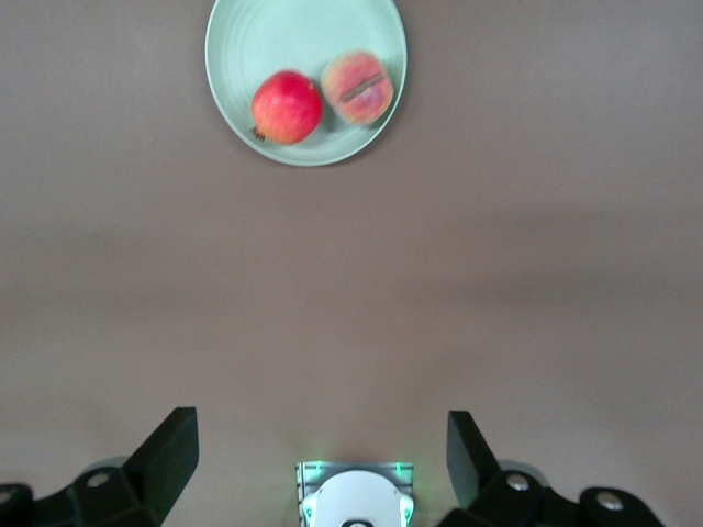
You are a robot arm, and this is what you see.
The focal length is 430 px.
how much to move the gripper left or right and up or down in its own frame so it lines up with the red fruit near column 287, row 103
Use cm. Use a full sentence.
The in-plane displacement from the gripper axis to the red fruit near column 287, row 103 amounts to 5.7 centimeters left and 19.7 centimeters up.
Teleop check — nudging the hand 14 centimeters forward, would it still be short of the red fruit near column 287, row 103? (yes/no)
yes
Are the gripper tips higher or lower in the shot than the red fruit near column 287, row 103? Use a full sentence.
In the shot, the gripper tips appear lower than the red fruit near column 287, row 103.
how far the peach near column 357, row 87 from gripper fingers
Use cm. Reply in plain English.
Straight-line range from the fingertips to the peach near column 357, row 87: 37.7 centimeters.
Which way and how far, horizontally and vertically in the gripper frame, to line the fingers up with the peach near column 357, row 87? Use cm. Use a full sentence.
The sideways and vertical offset from the gripper's axis to the peach near column 357, row 87 is 1.7 centimeters right and 21.3 centimeters up.
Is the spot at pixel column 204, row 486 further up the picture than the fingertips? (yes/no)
No.
